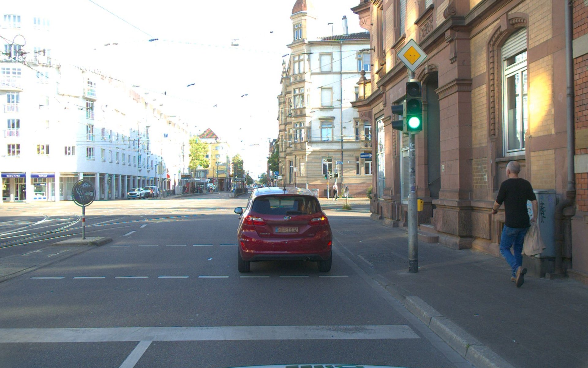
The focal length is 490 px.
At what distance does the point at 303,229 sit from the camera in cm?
816

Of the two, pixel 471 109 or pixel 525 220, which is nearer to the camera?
pixel 525 220

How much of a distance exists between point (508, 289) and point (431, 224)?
6.36m

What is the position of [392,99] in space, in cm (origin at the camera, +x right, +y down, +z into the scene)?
(307, -256, 1626)

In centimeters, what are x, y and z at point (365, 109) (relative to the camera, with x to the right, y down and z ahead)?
(284, -291, 2106)

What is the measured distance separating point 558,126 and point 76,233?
44.5 feet

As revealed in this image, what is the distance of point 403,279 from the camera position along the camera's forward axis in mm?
7997

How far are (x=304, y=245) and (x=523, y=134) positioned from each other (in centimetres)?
464

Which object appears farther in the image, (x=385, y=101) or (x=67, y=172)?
(x=67, y=172)

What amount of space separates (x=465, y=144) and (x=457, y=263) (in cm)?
287

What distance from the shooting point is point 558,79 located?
767 cm

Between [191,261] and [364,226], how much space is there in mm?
8158

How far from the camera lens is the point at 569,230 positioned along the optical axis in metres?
7.35

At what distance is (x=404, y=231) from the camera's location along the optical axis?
14661mm

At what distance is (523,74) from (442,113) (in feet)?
8.90

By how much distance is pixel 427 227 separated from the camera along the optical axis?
13.0m

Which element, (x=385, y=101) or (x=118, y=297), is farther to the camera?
(x=385, y=101)

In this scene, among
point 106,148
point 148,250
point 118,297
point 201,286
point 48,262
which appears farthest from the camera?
point 106,148

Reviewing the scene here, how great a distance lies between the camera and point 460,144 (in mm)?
10840

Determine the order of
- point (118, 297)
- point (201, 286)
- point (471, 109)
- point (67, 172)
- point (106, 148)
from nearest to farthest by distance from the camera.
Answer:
1. point (118, 297)
2. point (201, 286)
3. point (471, 109)
4. point (67, 172)
5. point (106, 148)

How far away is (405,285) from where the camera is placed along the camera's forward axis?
7.54 meters

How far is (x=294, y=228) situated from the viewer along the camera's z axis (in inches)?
323

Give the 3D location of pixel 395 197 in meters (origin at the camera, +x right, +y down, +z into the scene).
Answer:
(3.13, 0.52, 16.07)
